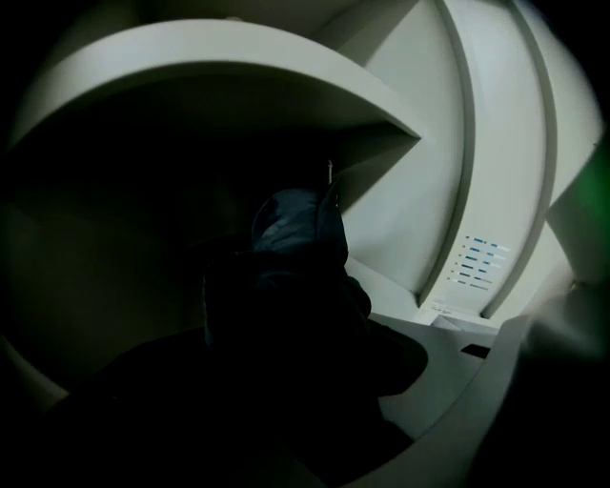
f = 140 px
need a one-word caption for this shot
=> Shadows
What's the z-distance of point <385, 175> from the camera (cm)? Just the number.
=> 15.6
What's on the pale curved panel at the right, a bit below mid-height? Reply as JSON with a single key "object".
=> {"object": "rows of small blue markings"}
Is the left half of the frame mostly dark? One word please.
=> Yes
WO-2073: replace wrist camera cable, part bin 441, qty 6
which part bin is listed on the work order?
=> The work order lists part bin 441.
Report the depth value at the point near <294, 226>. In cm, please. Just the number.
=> 12.7
